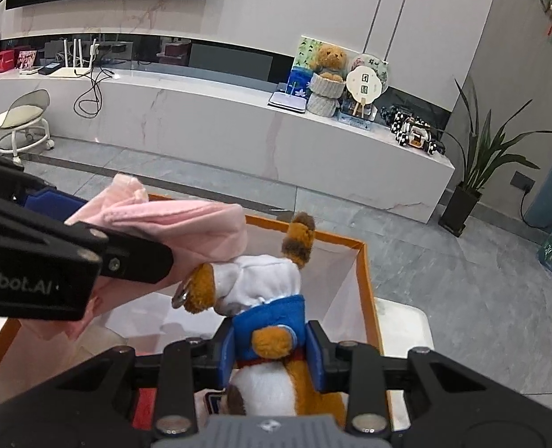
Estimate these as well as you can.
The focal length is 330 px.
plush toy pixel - (267, 305)
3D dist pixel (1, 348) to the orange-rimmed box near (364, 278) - 23.7 cm
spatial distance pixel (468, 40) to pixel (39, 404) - 169.6 cm
